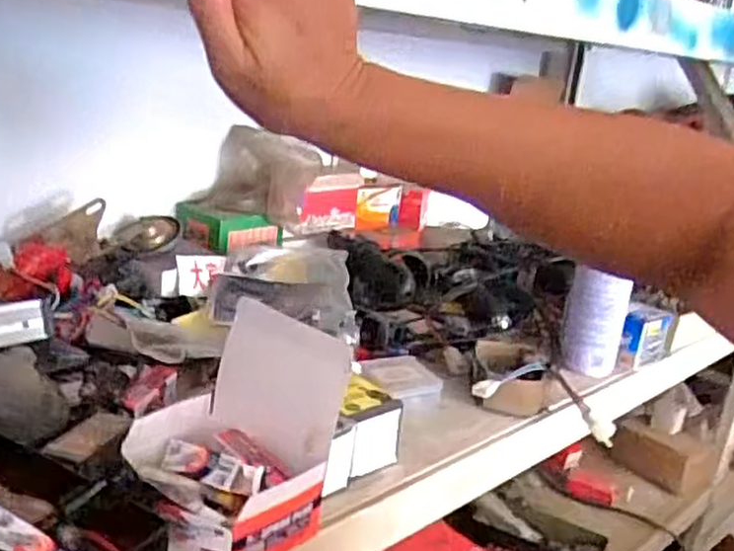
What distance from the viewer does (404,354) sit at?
83.6cm

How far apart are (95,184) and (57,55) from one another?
0.234 m

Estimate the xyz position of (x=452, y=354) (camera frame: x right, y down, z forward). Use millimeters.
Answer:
(98, 91, 855)

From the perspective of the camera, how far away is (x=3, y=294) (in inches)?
30.43

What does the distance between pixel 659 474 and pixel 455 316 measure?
2.174 ft

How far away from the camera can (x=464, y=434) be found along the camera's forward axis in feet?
2.389

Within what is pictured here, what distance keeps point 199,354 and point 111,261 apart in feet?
0.660

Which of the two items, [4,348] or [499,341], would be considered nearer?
[4,348]

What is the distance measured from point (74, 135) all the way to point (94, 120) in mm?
38

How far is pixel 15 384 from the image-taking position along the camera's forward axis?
23.04 inches

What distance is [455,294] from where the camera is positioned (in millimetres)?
980

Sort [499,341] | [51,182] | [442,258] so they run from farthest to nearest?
[442,258] > [51,182] > [499,341]

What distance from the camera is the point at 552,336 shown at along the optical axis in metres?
1.011

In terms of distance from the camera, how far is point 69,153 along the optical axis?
93.2 cm

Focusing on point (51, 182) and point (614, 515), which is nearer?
point (51, 182)

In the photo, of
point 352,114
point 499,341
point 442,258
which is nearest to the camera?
point 352,114

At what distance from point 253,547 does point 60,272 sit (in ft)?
1.511

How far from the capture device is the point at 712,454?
141.5 cm

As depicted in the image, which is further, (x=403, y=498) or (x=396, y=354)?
(x=396, y=354)

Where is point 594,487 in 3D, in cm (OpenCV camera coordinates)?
(39.8, 37.2, 130.9)

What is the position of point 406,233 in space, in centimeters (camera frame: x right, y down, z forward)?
(5.9, -6.2, 111.1)

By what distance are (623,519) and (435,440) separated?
728 mm

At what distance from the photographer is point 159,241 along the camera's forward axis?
36.02 inches
